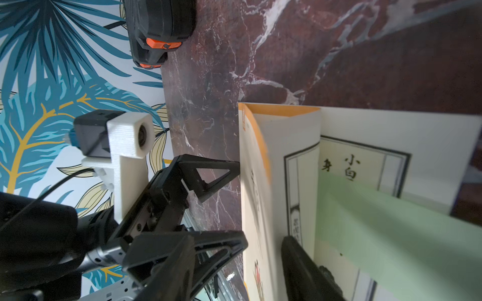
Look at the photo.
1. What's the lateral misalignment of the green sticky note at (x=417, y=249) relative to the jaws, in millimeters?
right by 89 mm
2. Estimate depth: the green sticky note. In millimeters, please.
approximately 83 mm
